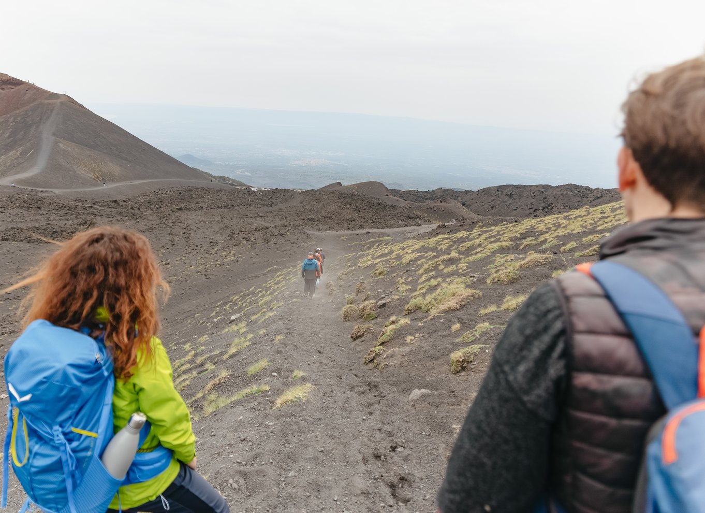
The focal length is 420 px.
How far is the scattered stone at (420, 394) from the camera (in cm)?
658.2
